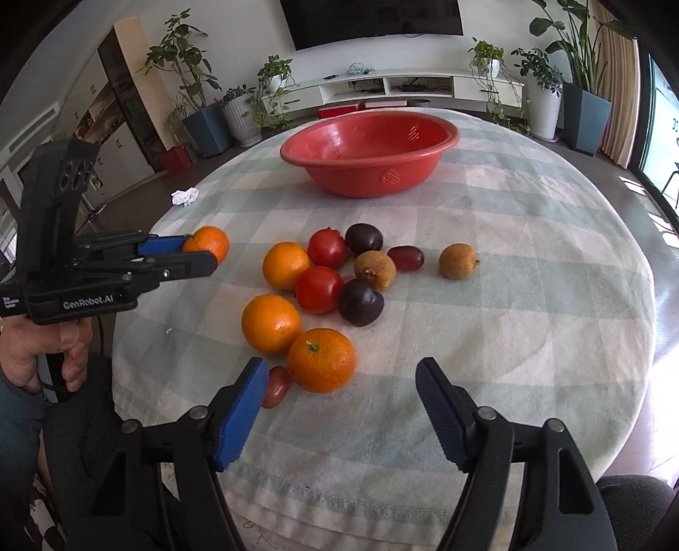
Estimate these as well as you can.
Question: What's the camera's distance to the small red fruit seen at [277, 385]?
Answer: 14.0 cm.

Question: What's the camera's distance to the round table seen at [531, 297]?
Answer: 14.9 cm.

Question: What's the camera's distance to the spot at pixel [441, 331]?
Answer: 15.2 cm.

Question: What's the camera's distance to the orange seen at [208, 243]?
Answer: 16.8 cm.

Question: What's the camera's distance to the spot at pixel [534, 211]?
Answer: 19.7 cm.

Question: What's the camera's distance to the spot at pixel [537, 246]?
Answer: 17.2 cm.

